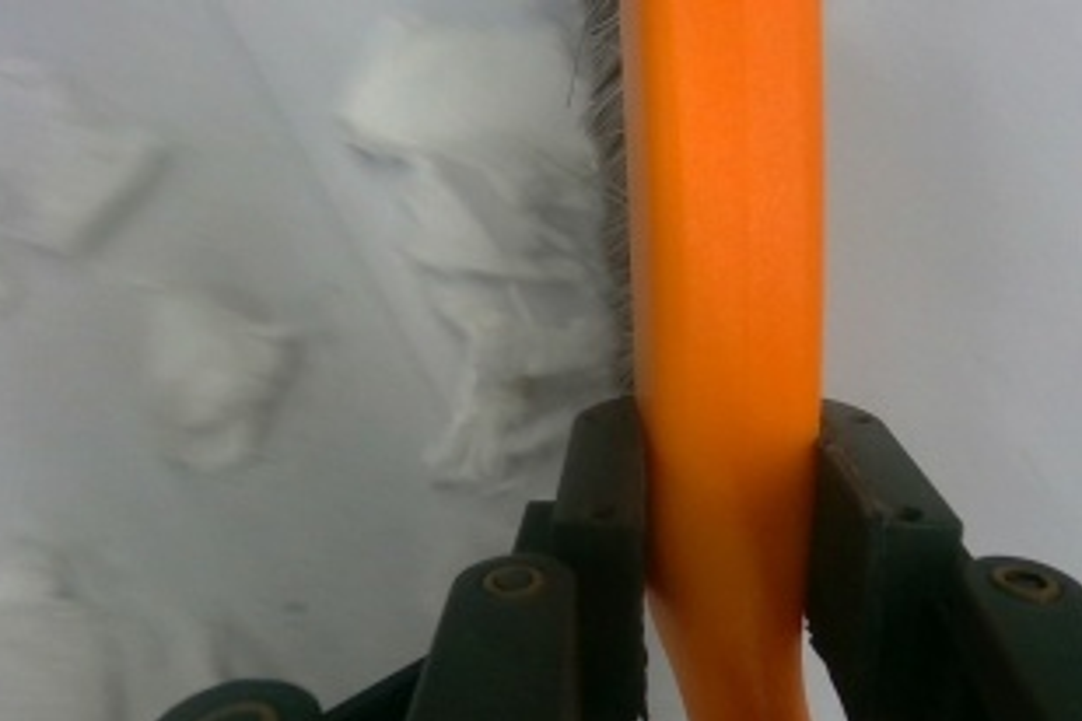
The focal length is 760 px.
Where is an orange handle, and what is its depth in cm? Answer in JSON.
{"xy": [719, 54], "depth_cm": 8.3}
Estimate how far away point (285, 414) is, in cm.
16.1
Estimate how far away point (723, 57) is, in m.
0.083
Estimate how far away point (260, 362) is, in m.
0.159
